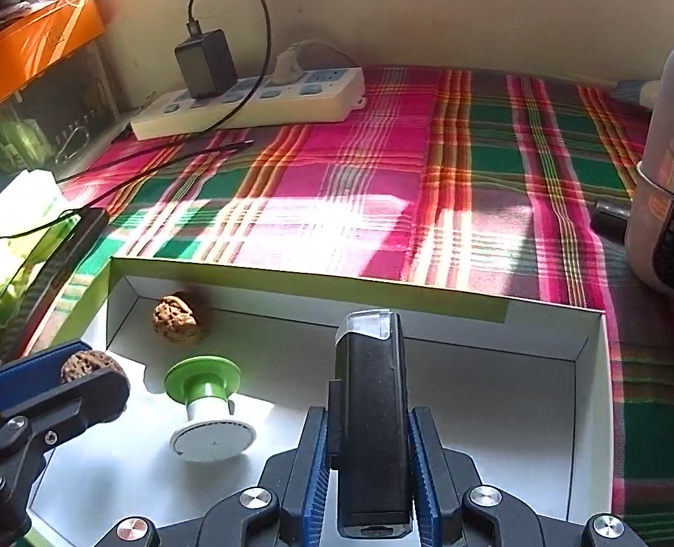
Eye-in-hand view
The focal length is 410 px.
Depth comparison between the spot at 388,383 and the spot at 476,39: which is farther?
=> the spot at 476,39
Which has the larger distance to the camera, the spot at 591,408 or the spot at 201,65?
=> the spot at 201,65
I'd like the distance from the camera to the spot at 517,212. (Unit: cm) No need to be exact.
=> roughly 22 centimetres
Compute the depth of the spot at 338,9 in camera coordinates. (Unit: cm) No need to be exact.
=> roughly 38 centimetres
Find the depth of the spot at 221,166. (Unit: cm) No need to be exact.
=> roughly 32 centimetres
Measure the straight-line distance from the spot at 221,166 to the spot at 476,39. (Unit: cm) No need to be exact.
=> roughly 29 centimetres
